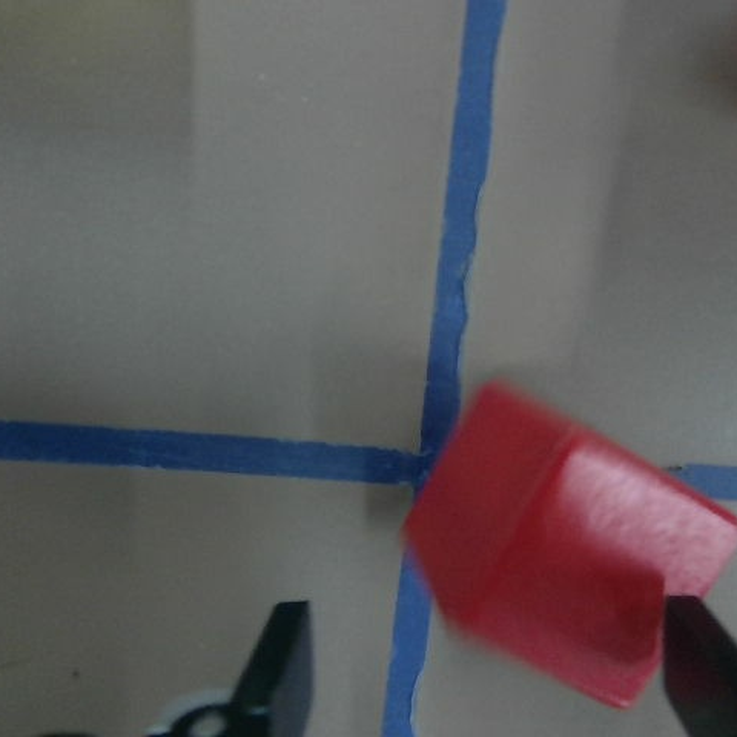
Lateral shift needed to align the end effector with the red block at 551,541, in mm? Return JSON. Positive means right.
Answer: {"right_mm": 13}
